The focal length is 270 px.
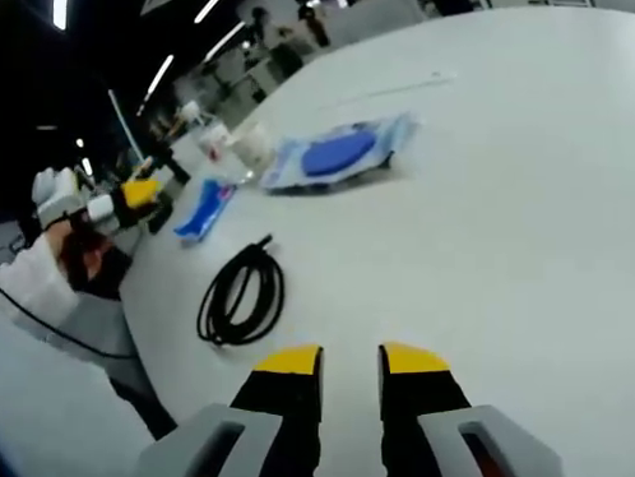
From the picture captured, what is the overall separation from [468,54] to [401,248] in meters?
0.421

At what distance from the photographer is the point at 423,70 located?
38.6cm

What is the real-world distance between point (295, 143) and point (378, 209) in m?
0.221

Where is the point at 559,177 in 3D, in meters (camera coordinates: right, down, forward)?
(0.190, -0.046, 0.146)

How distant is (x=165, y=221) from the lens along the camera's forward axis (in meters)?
0.653

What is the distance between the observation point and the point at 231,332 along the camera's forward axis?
240 mm

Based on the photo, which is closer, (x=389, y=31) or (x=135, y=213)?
(x=135, y=213)

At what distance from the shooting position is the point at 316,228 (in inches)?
10.87

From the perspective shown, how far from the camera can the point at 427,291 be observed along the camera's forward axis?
17.0 cm

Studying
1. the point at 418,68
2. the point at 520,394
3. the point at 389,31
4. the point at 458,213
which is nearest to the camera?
the point at 520,394

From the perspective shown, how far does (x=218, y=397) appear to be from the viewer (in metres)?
0.211

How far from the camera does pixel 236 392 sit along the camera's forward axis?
0.204 metres

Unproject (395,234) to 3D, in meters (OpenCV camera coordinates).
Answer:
(0.064, -0.003, 0.215)

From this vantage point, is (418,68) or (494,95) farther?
(418,68)

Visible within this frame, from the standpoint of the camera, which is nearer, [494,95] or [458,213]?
[458,213]

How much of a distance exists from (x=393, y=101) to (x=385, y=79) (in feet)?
0.394

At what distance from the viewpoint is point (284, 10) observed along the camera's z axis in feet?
10.715

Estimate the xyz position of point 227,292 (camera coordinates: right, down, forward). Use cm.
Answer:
(-10.4, 6.3, 29.6)

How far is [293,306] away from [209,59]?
17.469 feet

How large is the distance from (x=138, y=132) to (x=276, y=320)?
2.472 ft

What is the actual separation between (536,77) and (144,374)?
27.53 inches

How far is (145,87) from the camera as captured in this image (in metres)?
3.860

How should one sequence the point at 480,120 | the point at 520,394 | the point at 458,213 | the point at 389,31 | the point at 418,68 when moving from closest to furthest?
the point at 520,394, the point at 458,213, the point at 480,120, the point at 418,68, the point at 389,31
